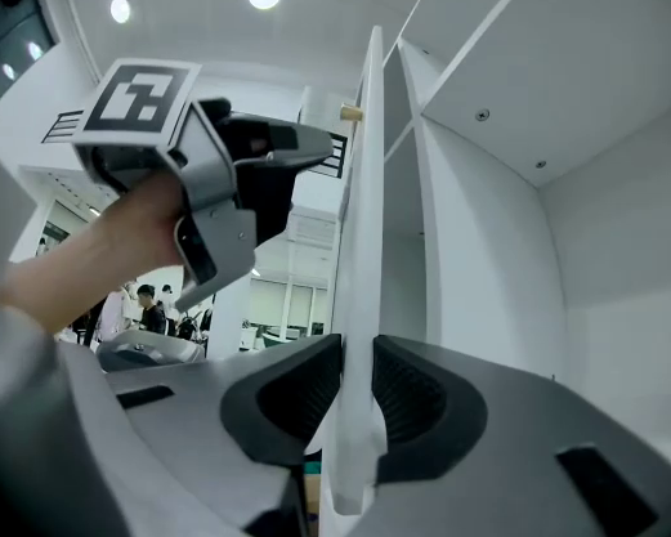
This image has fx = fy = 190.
Operator: From where this photo was taken, how far away is the point at column 309, row 241? Tell me briefly.
Robot: About 116.6in from the camera.
Operator: In this picture, how far from the camera is the point at column 434, row 254? Tell me briefly.
Robot: 4.7in from the camera.
Operator: Report the point-to-point distance between the point at column 231, row 171 and the point at column 299, row 320. Tell me briefly.
Robot: Roughly 252.8in in a straight line.
